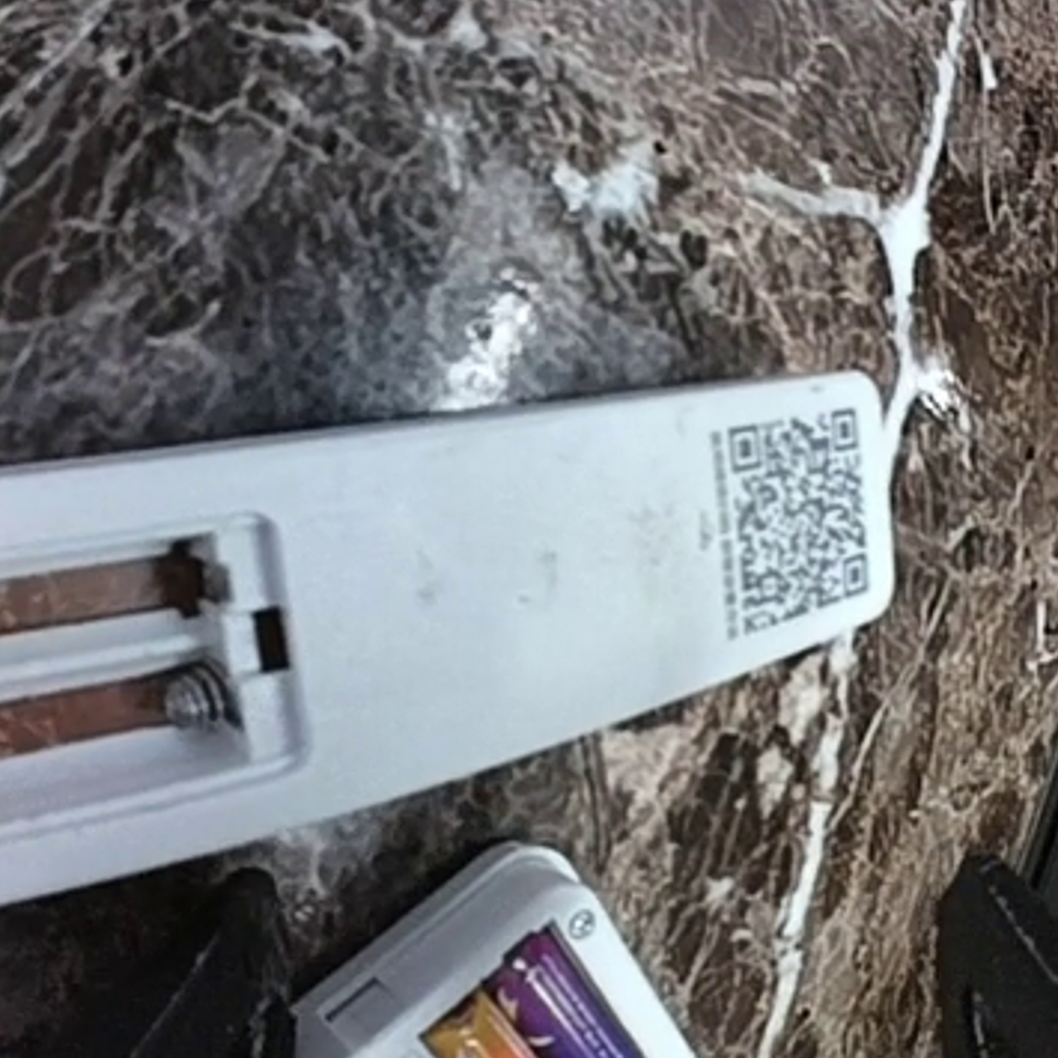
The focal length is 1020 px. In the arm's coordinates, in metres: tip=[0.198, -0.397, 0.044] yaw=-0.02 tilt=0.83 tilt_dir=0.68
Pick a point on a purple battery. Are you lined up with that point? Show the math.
Purple battery: pixel (543, 993)
Spot straight below the gripper: (455, 838)
Gap right in the image ≈ 0.003 m
Gap up in the image ≈ -0.018 m
Image right, in the arm's axes = (cos(yaw), sin(yaw)) = (cos(-0.02), sin(-0.02)) = (1.000, -0.020)
Image up, in the arm's axes = (-sin(yaw), cos(yaw)) = (0.020, 1.000)
Move = gap right × image right + gap up × image up = 0.003 × (1.000, -0.020) + (-0.018) × (0.020, 1.000) = (0.003, -0.018) m
Target = tip + move = (0.198, -0.397) + (0.003, -0.018) = (0.201, -0.415) m
Length of the move = √(0.003² + (-0.018)²) = 0.018 m
Lined up (within 0.02 m)? 0.018 < 0.02, so yes
